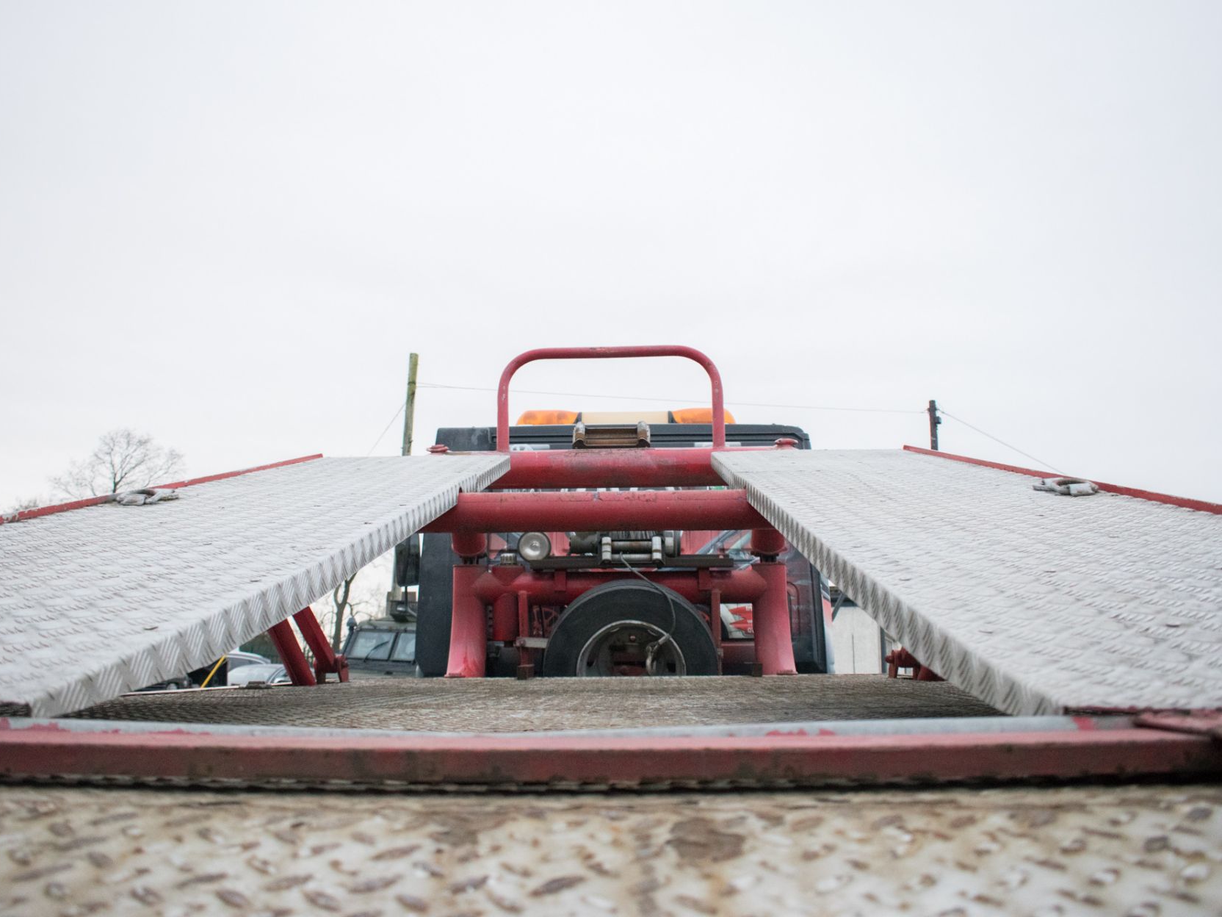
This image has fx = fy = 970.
What is the distance between the camera and the black tyre at (x=630, y=634)? No need to be exact.
Roughly 3.7 meters

How far does the surface at (x=412, y=783) sit from the black tyre at (x=630, y=634)? No need to be exact.
Roughly 2.4 meters

Which is at a greater distance from the camera, the surface at (x=205, y=782) or the surface at (x=670, y=616)?
The surface at (x=670, y=616)

